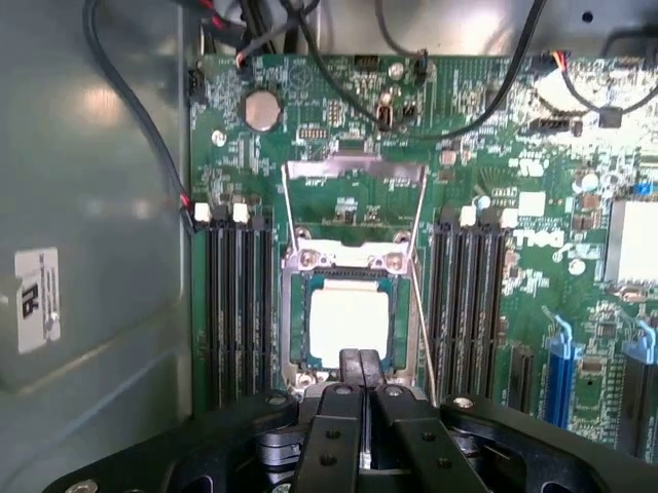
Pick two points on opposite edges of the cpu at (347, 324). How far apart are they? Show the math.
Actual size ≈ 4.4 cm
Opposite edges: (308, 324), (389, 324)
Apparent size = 389 - 308 = 81 px
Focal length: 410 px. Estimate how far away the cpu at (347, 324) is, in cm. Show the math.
Depth = focal length · actual size / apparent size = 410 · 4.4 / 81 = 22.3 cm
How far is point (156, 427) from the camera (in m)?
0.211
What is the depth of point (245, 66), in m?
0.206
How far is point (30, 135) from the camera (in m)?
0.118
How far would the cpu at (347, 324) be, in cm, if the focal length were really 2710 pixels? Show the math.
Depth = focal length · actual size / apparent size = 2710 · 4.4 / 81 = 147.2 cm
